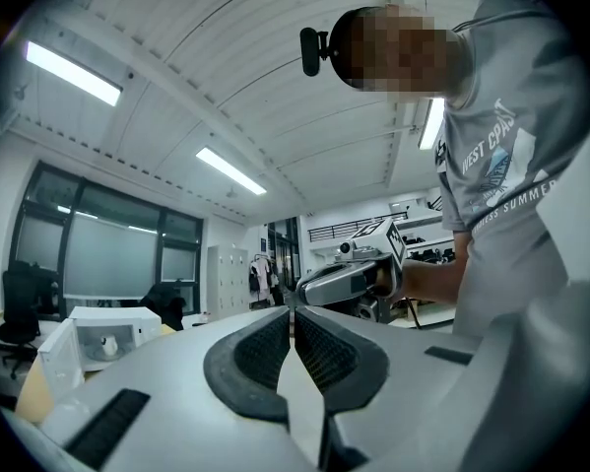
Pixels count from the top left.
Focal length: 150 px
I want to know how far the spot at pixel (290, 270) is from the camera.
It's 5.62 metres away.

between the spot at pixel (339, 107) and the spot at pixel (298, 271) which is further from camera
That's the spot at pixel (298, 271).

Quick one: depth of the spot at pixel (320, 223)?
Roughly 5.78 metres from the viewpoint.

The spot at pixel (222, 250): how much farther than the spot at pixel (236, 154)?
0.98 metres farther.

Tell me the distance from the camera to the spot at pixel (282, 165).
Its depth is about 2.27 metres.

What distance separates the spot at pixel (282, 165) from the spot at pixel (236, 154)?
Roughly 0.73 metres in a straight line.

